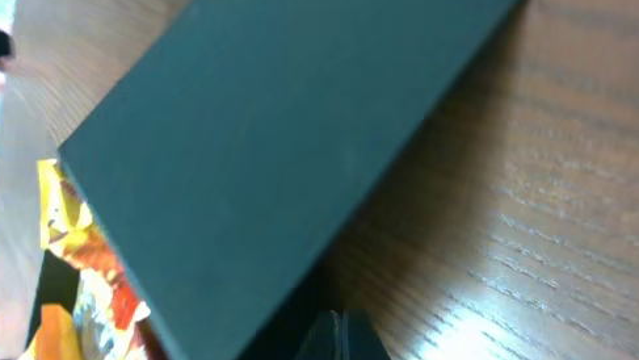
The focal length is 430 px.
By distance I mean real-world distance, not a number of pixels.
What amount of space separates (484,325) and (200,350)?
102mm

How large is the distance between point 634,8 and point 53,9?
2.342 ft

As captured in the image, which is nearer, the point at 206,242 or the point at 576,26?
the point at 576,26

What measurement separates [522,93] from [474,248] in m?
0.06

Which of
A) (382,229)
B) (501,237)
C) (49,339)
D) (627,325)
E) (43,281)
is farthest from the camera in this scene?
(43,281)

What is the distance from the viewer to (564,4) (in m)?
0.14

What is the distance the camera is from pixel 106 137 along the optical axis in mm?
246

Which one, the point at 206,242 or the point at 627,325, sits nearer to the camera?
the point at 627,325

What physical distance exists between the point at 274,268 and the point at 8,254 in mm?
784

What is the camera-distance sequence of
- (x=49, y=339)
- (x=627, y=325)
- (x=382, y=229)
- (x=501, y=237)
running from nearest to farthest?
(x=627, y=325)
(x=501, y=237)
(x=382, y=229)
(x=49, y=339)

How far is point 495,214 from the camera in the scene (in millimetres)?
155

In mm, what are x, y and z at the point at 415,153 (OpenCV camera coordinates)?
(41, -11, 181)

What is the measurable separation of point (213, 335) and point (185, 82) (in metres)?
0.14

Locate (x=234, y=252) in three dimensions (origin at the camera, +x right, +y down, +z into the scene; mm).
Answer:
(-31, 27, 157)

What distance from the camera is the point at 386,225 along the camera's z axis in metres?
0.19

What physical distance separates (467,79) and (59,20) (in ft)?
2.02

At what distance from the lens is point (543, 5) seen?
14.8cm

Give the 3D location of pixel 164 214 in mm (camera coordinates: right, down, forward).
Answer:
(-67, 15, 188)

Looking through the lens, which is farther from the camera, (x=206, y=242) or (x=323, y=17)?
(x=323, y=17)

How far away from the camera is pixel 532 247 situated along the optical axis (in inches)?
5.72

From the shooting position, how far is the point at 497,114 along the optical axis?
157mm

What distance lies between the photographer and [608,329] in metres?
0.13

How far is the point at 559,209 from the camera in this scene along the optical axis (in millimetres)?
140
